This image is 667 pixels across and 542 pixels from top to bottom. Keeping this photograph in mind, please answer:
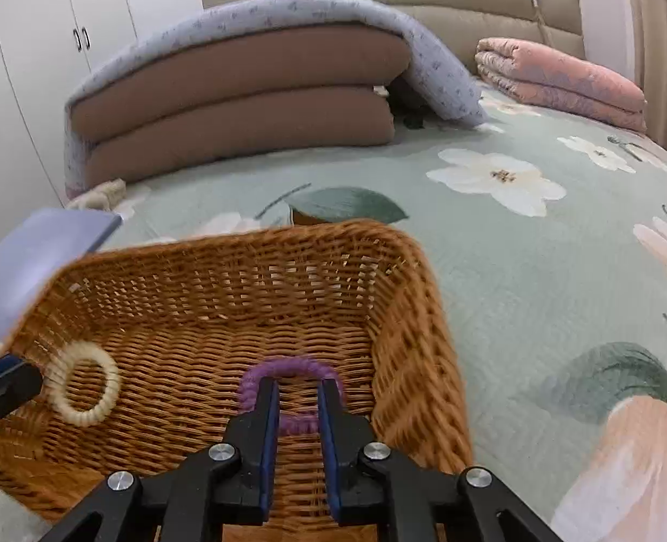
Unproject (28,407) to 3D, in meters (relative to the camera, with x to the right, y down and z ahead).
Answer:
(-0.216, 0.093, 0.146)

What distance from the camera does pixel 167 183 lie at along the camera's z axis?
50.5cm

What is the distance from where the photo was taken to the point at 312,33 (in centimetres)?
42.7

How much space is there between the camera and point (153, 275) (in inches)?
8.46

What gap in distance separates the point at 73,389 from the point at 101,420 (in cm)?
4.6

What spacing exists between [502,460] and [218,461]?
15.1 centimetres

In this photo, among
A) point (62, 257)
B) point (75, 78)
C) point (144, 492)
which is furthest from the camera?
point (75, 78)

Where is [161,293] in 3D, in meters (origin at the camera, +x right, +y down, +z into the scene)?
(-0.125, 0.015, 0.218)

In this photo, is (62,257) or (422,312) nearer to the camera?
(422,312)

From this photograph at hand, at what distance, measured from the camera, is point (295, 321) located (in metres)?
0.22

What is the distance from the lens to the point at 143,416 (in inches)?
6.41

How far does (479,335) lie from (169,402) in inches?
8.06

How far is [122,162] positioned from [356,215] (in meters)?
0.47

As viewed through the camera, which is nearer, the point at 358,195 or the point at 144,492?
the point at 144,492

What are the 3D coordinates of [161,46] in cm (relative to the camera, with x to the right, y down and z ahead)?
(-27.0, -38.9, 40.9)

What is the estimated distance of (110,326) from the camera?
0.752 ft

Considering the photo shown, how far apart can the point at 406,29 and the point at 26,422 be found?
660 millimetres

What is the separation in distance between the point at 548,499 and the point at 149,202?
0.57 metres

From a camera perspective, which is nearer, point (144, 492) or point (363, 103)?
point (144, 492)

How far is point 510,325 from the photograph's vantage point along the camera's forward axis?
210mm

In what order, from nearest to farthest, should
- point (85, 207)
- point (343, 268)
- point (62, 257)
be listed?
point (343, 268) → point (62, 257) → point (85, 207)

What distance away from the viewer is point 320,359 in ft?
0.62

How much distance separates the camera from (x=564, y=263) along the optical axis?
0.25 meters
